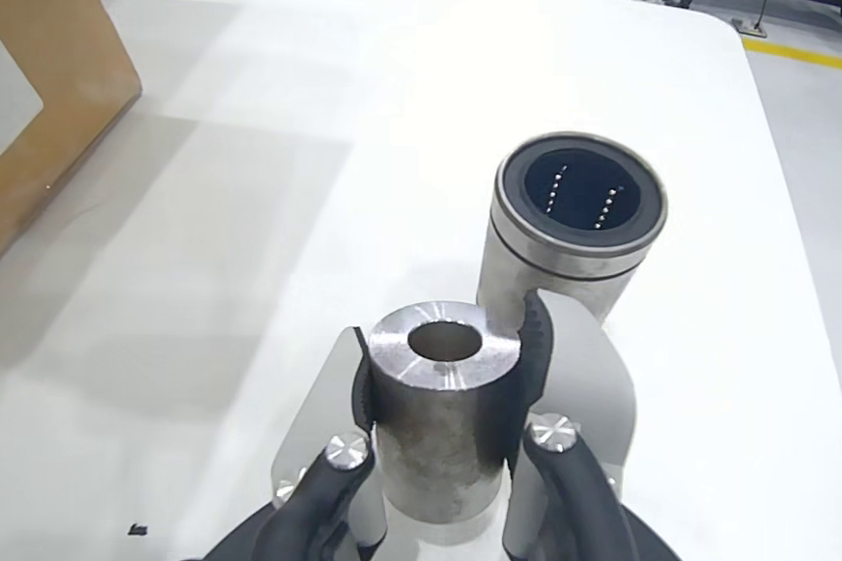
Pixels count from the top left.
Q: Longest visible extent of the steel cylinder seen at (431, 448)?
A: 6.0 cm
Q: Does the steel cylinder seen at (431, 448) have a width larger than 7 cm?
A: Nope
